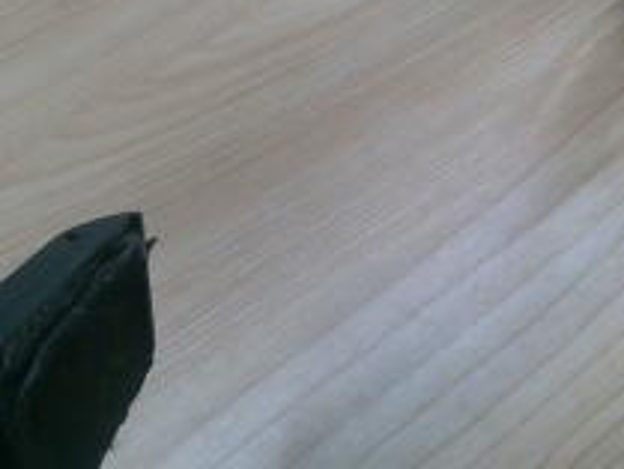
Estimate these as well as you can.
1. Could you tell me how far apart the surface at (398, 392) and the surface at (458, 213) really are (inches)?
Around 2.0in.
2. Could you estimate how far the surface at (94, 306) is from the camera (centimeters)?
Somewhere near 8.1cm.
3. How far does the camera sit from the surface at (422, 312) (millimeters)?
Close to 167mm.
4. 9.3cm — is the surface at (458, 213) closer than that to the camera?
No
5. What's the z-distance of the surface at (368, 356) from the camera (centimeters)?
The surface at (368, 356) sits about 16.4cm away.
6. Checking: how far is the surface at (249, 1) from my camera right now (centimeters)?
Roughly 21.8cm.
